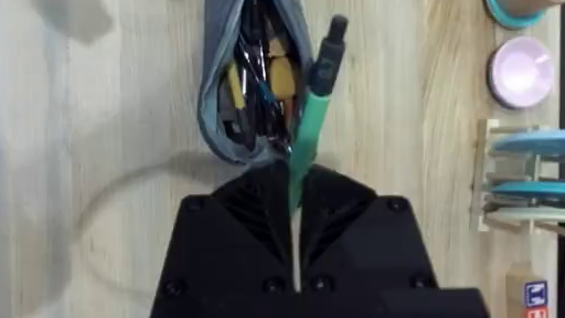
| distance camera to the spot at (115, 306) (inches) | 15.9 |
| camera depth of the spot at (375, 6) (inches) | 17.0 |
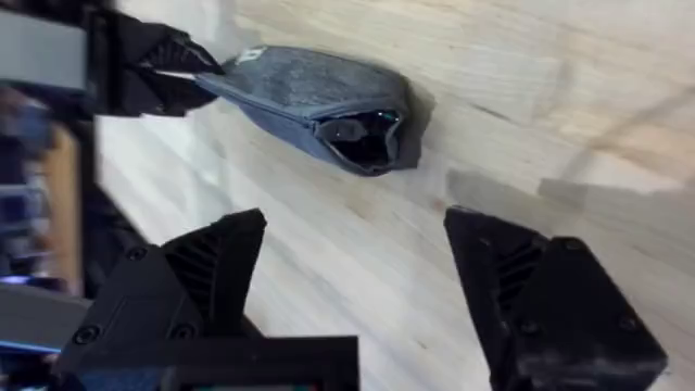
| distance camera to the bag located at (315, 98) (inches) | 11.4 |
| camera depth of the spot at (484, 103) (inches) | 11.4 |
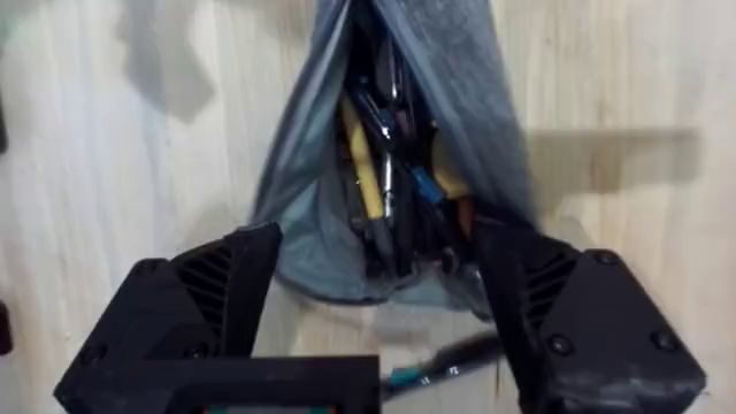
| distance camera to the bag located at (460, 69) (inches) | 7.5 |
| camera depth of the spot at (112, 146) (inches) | 12.4 |
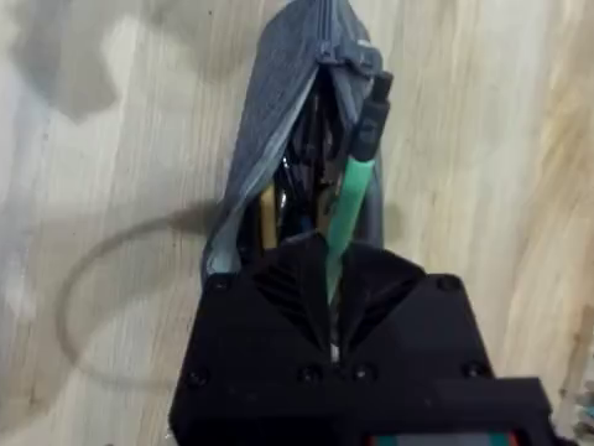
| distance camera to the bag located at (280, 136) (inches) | 9.8 |
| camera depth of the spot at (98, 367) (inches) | 13.2 |
